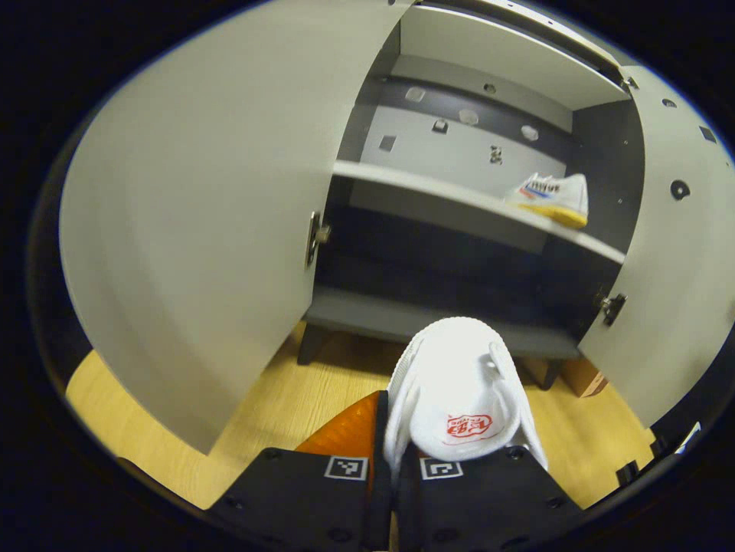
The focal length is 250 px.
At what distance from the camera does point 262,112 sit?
9.9 cm

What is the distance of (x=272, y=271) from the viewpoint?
19.4cm

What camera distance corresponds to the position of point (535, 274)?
1.675 ft

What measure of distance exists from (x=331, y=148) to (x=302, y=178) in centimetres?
6.5

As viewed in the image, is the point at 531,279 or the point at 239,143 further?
the point at 531,279

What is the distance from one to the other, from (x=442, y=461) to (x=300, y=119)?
0.237 meters

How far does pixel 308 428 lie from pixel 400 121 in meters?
0.669

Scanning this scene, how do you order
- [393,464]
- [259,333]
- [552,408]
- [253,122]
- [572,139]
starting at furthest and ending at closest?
[572,139], [552,408], [259,333], [253,122], [393,464]

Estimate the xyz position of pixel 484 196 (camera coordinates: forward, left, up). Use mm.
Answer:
(246, -132, 106)

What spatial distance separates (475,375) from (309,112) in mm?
242

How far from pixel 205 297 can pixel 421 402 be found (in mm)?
135

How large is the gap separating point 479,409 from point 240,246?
17.5 centimetres

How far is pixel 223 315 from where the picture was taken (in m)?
0.136

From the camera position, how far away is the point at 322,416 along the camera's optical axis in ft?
0.892

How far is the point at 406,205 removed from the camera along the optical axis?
512 mm

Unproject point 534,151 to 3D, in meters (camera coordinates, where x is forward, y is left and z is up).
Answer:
(0.426, -0.401, 0.358)

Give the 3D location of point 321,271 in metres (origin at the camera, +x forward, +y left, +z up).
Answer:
(0.427, 0.082, 0.010)

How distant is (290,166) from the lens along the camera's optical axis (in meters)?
0.163

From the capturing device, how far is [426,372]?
0.135 metres

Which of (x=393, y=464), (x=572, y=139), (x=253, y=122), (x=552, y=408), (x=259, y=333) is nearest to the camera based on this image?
(x=393, y=464)

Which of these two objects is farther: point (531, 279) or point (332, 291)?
point (531, 279)

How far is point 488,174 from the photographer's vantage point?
1.577 ft
